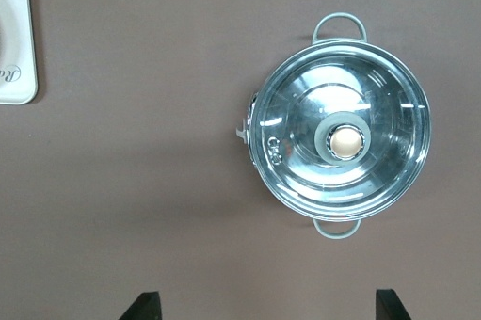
> Measured only along the gripper's pointing direction, how far away from the fingertips is the pot at <335, 132> (centimetres)? Tell me briefly.
28.4 cm or so.
> Shift the hand to face the pot at <335, 132>: how much over and up or down (centimetres)? Tell me briefly.
6.4 cm right and 6.6 cm up in the gripper's frame.
